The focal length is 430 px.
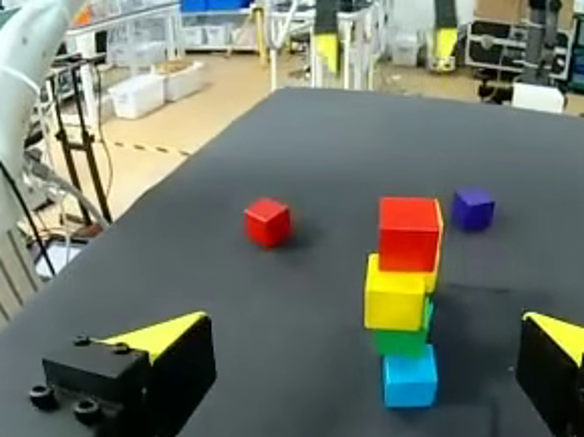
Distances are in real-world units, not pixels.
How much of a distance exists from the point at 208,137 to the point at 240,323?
8.104ft

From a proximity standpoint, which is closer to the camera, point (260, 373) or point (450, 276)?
point (260, 373)

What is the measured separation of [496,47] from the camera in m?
3.17

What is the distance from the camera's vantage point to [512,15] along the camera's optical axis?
10.069 ft

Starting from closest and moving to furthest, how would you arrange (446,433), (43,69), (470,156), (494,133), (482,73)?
1. (446,433)
2. (470,156)
3. (494,133)
4. (43,69)
5. (482,73)

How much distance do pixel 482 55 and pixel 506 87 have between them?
1.610 feet

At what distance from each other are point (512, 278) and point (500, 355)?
88 millimetres

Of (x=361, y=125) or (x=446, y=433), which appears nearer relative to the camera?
(x=446, y=433)

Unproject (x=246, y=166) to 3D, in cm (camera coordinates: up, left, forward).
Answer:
(6.4, 5.7, 53.1)

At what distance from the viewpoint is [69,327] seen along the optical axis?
0.31m

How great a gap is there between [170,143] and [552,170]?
8.100 feet

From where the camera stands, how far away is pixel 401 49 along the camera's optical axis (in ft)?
12.84

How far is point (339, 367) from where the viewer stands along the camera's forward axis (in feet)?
0.90

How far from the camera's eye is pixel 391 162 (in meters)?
0.52

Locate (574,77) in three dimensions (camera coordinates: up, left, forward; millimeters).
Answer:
(1312, -2639, 3216)

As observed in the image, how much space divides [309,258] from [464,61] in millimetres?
3804

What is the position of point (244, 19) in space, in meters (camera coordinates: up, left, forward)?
(2.162, 0.597, 4.335)

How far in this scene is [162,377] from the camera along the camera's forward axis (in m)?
0.09

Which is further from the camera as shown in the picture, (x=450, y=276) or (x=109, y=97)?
(x=109, y=97)

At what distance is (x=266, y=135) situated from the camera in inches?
23.89

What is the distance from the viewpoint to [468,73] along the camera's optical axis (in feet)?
11.85

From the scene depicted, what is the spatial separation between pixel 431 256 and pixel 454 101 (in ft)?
1.91

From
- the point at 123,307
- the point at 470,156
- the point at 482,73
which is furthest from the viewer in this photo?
the point at 482,73
